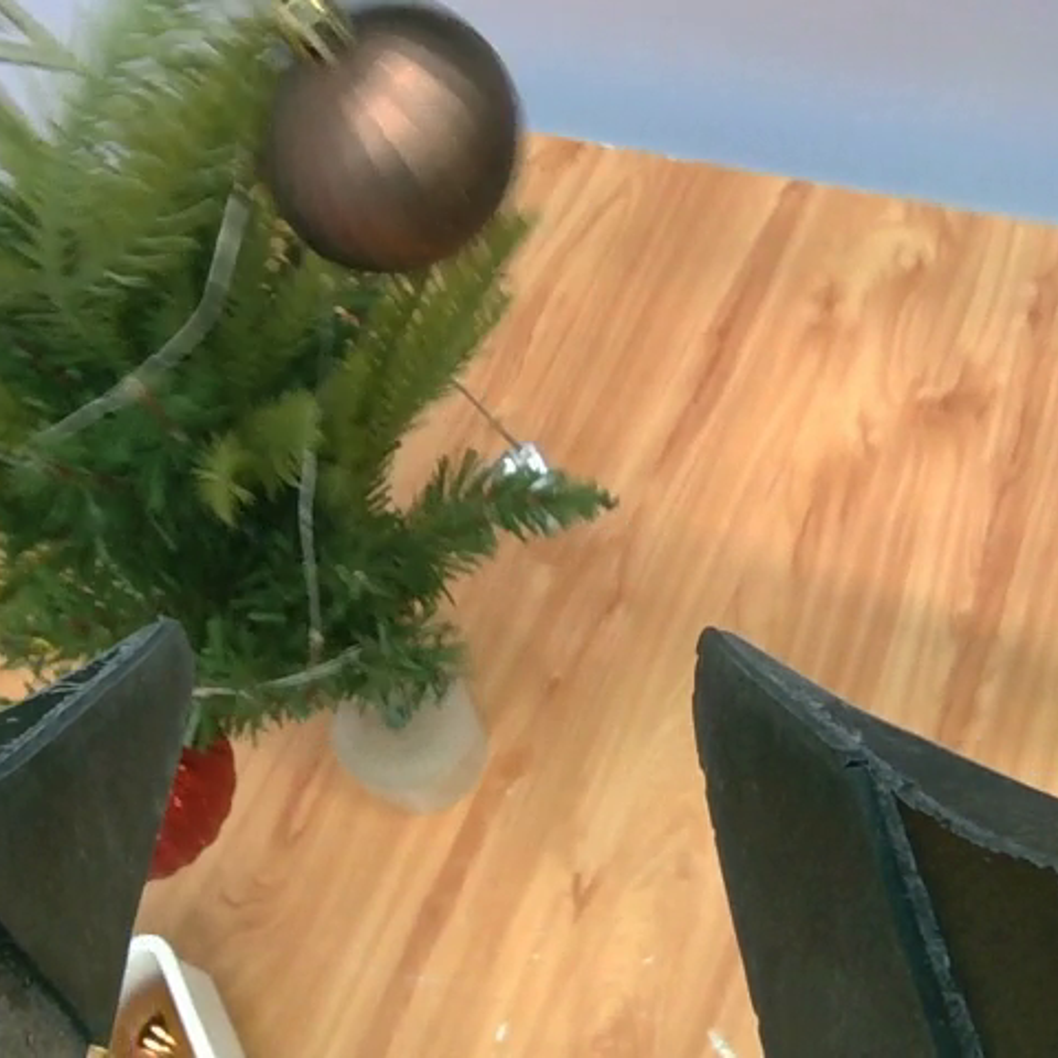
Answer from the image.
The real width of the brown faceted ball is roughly 0.04 m.
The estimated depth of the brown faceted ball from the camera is 0.15 m.
